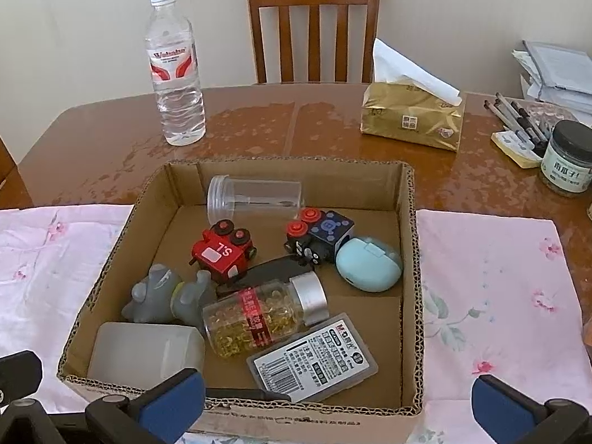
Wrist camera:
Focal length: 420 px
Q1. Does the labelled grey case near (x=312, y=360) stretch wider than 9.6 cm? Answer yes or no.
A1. no

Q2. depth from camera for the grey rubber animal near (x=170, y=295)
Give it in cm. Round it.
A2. The camera is 31 cm from the grey rubber animal near (x=170, y=295).

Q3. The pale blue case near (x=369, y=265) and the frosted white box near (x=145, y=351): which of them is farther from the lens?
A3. That's the pale blue case.

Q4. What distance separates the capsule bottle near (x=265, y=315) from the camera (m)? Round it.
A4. Approximately 0.30 m.

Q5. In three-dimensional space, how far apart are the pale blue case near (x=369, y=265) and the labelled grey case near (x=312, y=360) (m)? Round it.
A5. Roughly 0.10 m in a straight line.

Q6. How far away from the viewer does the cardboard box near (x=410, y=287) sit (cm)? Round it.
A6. The camera is 31 cm from the cardboard box near (x=410, y=287).

